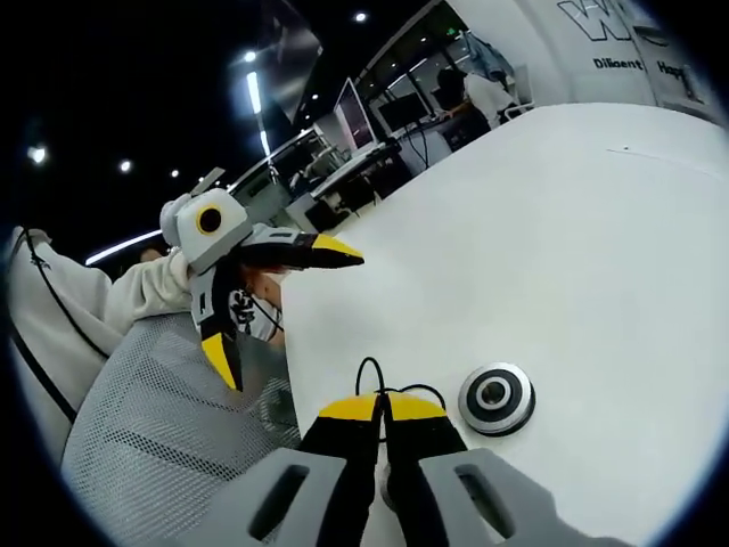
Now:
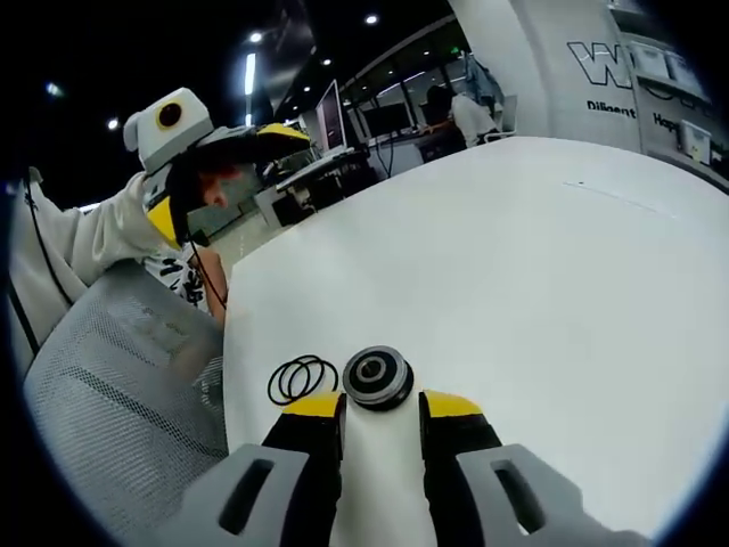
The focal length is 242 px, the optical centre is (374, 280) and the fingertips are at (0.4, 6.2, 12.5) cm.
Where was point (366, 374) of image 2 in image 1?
[487, 399]
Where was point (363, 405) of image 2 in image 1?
[484, 432]
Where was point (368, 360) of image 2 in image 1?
[488, 382]
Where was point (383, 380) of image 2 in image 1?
[508, 406]
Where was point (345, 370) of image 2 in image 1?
[460, 395]
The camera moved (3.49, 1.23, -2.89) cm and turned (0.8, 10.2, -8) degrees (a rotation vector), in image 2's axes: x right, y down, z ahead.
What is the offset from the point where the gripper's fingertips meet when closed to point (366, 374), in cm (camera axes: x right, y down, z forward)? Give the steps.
In image 1: (487, 399)
Lens distortion: too large to triangulate
Depth by eye: about 14.1 cm
Right of the camera: about -0.5 cm
Down from the camera: about 5.8 cm
Offset = (right, down, depth) - fingertips = (-0.5, 5.8, 14.1) - (0.4, 6.2, 12.5) = (-0.9, -0.4, 1.6) cm
If I closed now, would that point be between the fingertips? no
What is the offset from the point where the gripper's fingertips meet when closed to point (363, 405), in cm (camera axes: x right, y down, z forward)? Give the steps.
In image 1: (484, 432)
Lens distortion: too large to triangulate
Depth by eye: about 13.5 cm
Right of the camera: about -0.6 cm
Down from the camera: about 7.7 cm
Offset = (right, down, depth) - fingertips = (-0.6, 7.7, 13.5) - (0.4, 6.2, 12.5) = (-1.0, 1.5, 1.0) cm
If I closed now, would that point be between the fingertips? maybe
